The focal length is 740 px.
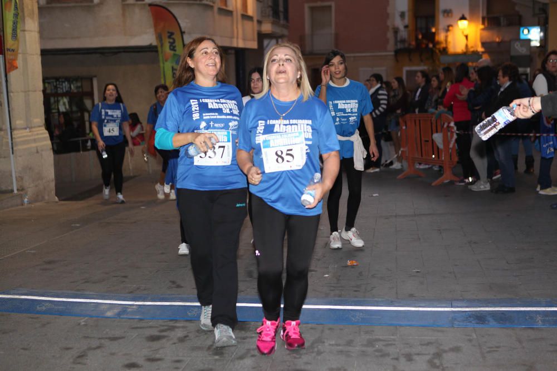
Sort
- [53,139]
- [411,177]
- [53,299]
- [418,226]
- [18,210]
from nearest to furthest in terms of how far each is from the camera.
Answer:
1. [53,299]
2. [418,226]
3. [18,210]
4. [411,177]
5. [53,139]

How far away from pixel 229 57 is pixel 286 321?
23383 mm

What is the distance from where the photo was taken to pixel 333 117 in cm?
757

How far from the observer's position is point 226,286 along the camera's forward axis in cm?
493

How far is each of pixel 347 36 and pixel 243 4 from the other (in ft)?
68.2

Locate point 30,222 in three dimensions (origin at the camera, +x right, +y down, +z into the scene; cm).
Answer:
(-347, 51, 1033)

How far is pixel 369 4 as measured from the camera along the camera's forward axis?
45.0 meters

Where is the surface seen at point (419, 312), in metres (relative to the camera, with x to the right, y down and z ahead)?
(1.04, 0.94, 5.44)

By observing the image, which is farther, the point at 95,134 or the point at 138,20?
the point at 138,20

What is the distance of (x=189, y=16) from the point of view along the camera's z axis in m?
20.4

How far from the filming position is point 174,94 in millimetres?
5062

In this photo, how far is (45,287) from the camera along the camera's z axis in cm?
659

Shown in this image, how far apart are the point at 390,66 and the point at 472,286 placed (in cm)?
4019

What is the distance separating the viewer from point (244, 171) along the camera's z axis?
466 centimetres

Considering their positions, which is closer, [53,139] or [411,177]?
[411,177]

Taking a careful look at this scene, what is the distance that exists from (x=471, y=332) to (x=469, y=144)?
8.07 meters

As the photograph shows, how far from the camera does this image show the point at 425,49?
143ft

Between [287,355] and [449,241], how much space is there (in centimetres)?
380

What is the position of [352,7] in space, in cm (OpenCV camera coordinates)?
(455, -1092, 4516)

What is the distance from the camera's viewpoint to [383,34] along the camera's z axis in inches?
1770

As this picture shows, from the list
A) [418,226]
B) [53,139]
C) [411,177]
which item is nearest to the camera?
[418,226]

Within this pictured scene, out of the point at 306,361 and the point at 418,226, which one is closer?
the point at 306,361

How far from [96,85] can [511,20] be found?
27.6 metres
